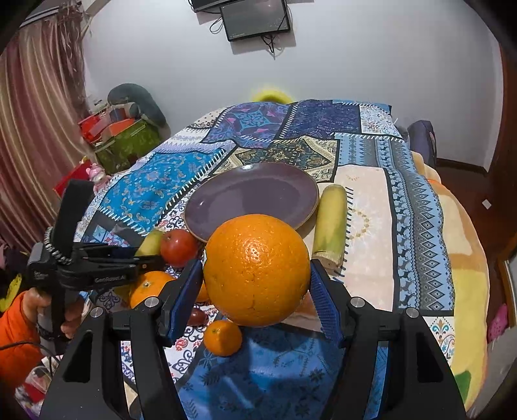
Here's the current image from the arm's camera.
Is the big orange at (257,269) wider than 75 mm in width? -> no
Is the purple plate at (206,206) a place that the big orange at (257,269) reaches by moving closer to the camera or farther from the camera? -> farther
